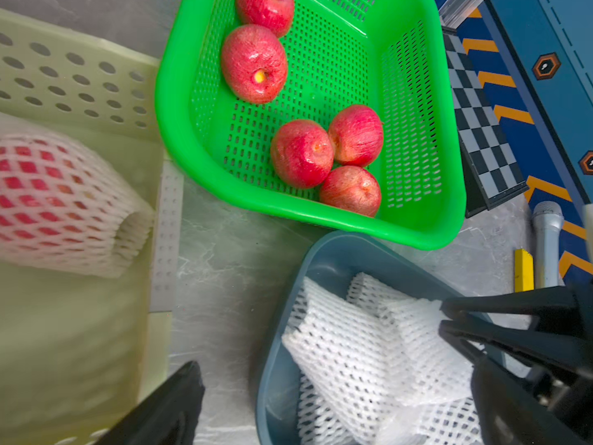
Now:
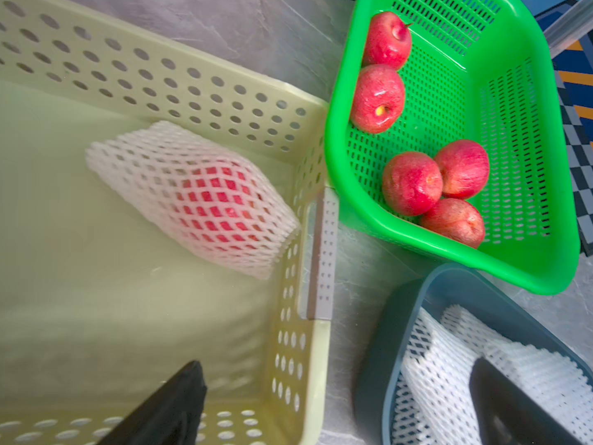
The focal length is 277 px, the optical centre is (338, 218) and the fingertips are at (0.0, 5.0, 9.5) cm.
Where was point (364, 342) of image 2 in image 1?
[262, 326]
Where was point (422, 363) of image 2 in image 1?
[298, 337]
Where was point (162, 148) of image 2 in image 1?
out of view
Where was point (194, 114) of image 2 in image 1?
out of view
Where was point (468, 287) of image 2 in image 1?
[365, 253]
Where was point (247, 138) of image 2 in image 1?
[87, 115]
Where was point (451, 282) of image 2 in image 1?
[349, 250]
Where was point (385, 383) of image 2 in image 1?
[264, 365]
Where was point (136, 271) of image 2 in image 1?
out of view
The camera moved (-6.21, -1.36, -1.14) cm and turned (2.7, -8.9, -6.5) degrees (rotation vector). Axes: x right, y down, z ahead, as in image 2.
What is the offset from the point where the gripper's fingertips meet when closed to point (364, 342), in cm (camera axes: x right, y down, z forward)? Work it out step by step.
Match in image 1: (262, 326)
Lens distortion: small
Corrected for the turn = (262, 326) rotated by (-2.7, 8.9, 6.5) degrees = (294, 331)
Shift in x = 294 - 364 = -70 px
Pixels from centre = 294 - 338 = -44 px
Depth = (focal length * move right - pixels from centre * move ahead) / shift = (277 * (-6.21) - (-44) * (-1.14)) / (-70) = (-1720.17 - 50.16) / (-70) = -1770.33 / (-70) = 25.3 cm
Right of the camera: about 2.3 cm
Down from the camera: about 10.6 cm
From the fingertips = (right, down, depth) - fingertips = (2.3, 10.6, 25.3) - (0.0, 5.0, 9.5) = (2.3, 5.6, 15.8) cm
Between the fingers? no
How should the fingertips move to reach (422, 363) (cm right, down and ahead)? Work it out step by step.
Match in image 1: (298, 337)
Lens distortion: small
Corrected for the turn = (298, 337) rotated by (-2.7, 8.9, 6.5) degrees = (327, 348)
Shift in x = 327 - 422 = -95 px
Pixels from centre = 327 - 338 = -11 px
Depth = (focal length * move right - pixels from centre * move ahead) / shift = (277 * (-6.21) - (-11) * (-1.14)) / (-95) = (-1720.17 - 12.54) / (-95) = -1732.71 / (-95) = 18.2 cm
Right of the camera: about 5.5 cm
Down from the camera: about 9.0 cm
From the fingertips = (right, down, depth) - fingertips = (5.5, 9.0, 18.2) - (0.0, 5.0, 9.5) = (5.5, 4.0, 8.7) cm
Between the fingers? no
